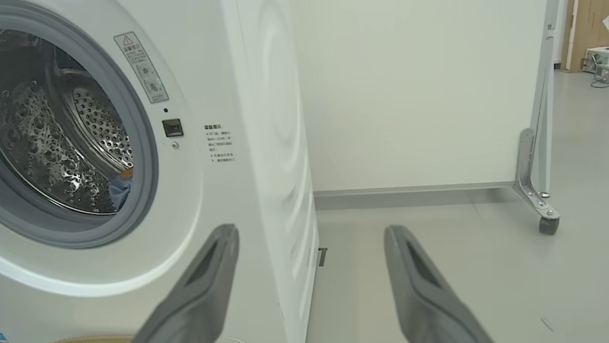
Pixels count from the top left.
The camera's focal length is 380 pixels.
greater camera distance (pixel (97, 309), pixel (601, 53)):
Pixel (601, 53).
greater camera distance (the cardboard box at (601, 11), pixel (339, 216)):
The cardboard box at (601, 11).
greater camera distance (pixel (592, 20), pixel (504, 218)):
Pixel (592, 20).
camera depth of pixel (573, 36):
2.64 m.
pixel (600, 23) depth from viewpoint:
2.58 m.
